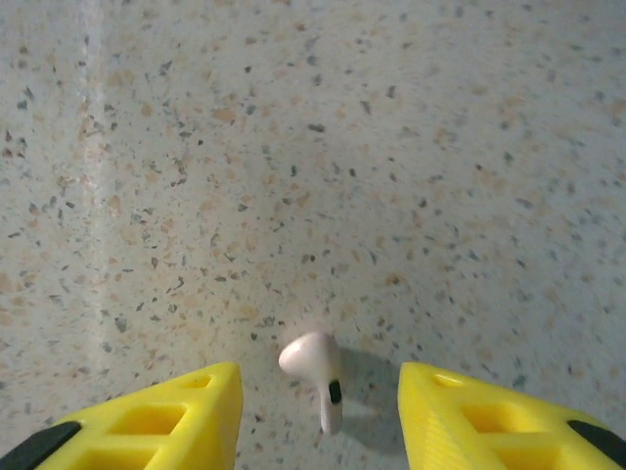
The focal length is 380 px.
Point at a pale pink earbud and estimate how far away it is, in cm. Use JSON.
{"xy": [311, 357], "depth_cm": 10.2}
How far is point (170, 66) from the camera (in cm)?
9.8
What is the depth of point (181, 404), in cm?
7.0
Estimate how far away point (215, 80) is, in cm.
9.9
